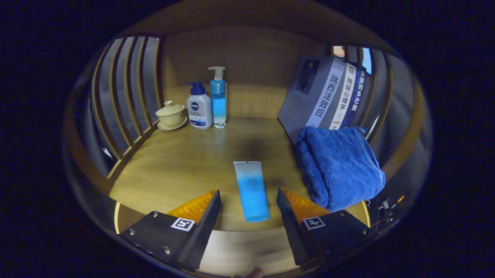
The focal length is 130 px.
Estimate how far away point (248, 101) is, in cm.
38.3
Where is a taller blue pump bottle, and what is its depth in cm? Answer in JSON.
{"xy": [219, 92], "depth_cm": 27.3}
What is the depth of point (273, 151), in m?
0.273
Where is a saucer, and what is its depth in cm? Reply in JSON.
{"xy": [165, 128], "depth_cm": 28.9}
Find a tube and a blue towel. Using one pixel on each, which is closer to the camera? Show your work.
Tube: at (250, 182), depth ≈ 17.2 cm
Blue towel: at (342, 174), depth ≈ 14.5 cm
Depths: 14.5 < 17.2
Closer to the camera: blue towel
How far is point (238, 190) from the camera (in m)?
0.185
